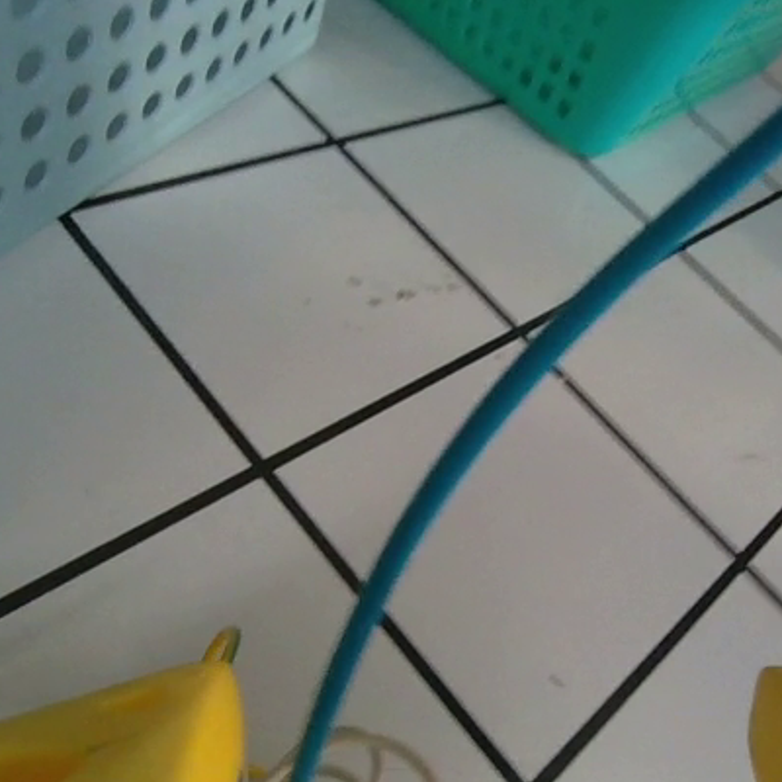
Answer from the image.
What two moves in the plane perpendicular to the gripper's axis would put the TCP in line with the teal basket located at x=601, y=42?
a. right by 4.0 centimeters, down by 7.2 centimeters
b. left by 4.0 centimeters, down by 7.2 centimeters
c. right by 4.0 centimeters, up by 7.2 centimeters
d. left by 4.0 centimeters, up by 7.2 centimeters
c. right by 4.0 centimeters, up by 7.2 centimeters
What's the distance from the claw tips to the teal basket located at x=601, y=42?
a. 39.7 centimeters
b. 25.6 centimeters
b. 25.6 centimeters
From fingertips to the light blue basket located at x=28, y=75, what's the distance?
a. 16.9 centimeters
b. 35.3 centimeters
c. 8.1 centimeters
a. 16.9 centimeters
